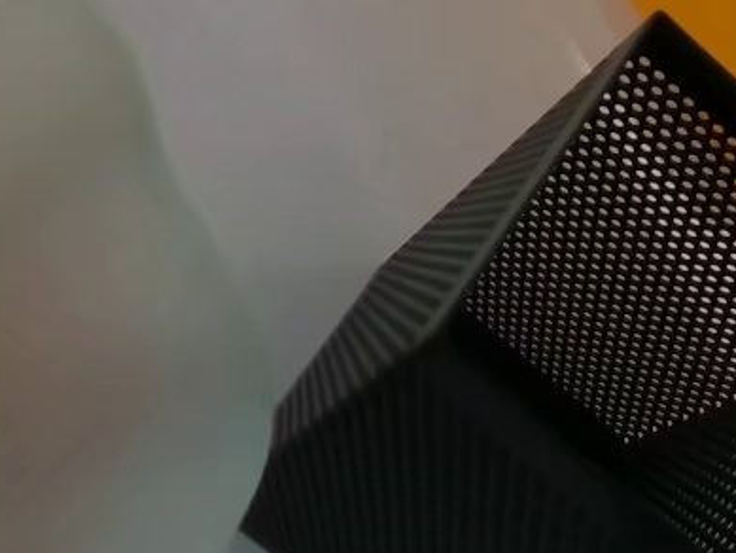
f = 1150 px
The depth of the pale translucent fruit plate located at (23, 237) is 24 centimetres.
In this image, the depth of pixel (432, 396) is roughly 15 centimetres.
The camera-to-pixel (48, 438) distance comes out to 23 centimetres.
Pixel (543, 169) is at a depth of 16 centimetres.
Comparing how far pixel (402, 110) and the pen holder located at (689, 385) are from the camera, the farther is pixel (402, 110).
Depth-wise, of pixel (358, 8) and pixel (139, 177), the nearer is pixel (139, 177).
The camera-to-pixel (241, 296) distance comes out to 25 centimetres.
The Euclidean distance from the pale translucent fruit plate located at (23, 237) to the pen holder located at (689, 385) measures 14 centimetres.
